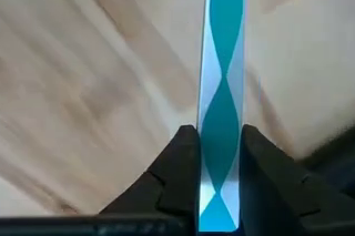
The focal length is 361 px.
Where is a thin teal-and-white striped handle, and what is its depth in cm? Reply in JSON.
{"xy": [223, 38], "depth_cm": 9.9}
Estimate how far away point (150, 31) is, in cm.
17.0
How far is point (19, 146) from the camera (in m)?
0.18
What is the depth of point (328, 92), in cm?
22.5
